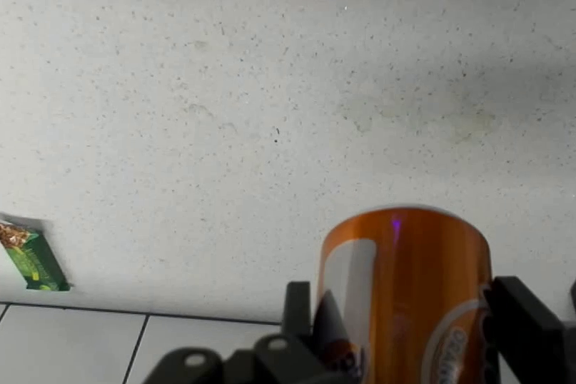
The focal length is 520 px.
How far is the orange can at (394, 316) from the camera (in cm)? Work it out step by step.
Real size ≈ 4.3 cm
Edge pixels: (342, 320), (489, 310)
Size in pixels = √((489 - 342)² + (320 - 310)²) = 147 px
Depth = focal length × real size / size in pixels = 520 × 4.3 / 147 = 15.2 cm
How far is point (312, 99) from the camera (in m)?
0.44
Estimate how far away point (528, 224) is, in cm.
51.7
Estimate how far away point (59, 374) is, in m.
0.66
